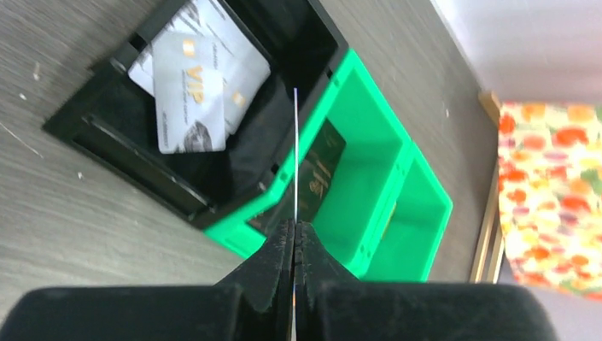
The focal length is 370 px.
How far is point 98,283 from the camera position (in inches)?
9.73

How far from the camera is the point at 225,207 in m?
0.256

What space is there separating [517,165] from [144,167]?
533 millimetres

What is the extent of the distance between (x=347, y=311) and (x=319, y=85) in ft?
0.843

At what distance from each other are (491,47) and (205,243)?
1.821 feet

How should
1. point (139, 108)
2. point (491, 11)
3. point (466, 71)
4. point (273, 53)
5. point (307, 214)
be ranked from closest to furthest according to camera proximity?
1. point (139, 108)
2. point (273, 53)
3. point (307, 214)
4. point (491, 11)
5. point (466, 71)

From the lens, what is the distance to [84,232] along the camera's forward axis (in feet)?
0.793

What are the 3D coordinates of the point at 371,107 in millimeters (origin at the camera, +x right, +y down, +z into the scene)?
(64, -57, 336)

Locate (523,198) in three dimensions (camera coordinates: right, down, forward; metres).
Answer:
(0.361, 0.046, 0.594)

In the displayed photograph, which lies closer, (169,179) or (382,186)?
(169,179)

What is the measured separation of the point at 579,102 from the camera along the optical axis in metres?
0.652

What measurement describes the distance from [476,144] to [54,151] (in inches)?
25.13

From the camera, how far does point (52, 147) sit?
0.750 ft

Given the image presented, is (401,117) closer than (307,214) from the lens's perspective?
No

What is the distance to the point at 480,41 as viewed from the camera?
598 mm

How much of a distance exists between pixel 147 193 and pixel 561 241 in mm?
665

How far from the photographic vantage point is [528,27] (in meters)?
0.548

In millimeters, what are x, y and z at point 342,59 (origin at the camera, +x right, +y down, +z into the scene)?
(33, -87, 295)

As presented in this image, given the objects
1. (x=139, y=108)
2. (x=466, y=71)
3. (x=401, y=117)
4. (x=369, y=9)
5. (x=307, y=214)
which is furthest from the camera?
(x=466, y=71)

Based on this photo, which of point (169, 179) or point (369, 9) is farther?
point (369, 9)

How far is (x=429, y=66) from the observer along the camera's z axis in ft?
1.763

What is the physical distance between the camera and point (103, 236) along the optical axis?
24.9cm

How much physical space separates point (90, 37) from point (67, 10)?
18 mm
